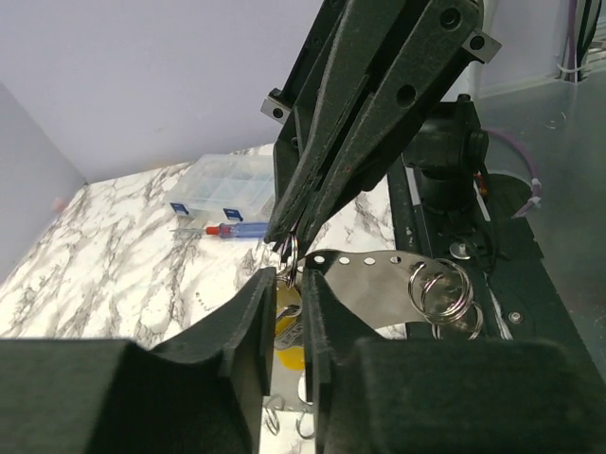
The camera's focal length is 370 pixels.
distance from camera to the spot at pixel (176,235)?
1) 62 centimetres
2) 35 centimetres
1) 62 centimetres
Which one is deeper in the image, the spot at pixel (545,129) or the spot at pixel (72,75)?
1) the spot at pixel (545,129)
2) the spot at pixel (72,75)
2) the spot at pixel (72,75)
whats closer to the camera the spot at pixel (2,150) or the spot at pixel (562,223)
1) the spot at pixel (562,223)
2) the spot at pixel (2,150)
1) the spot at pixel (562,223)
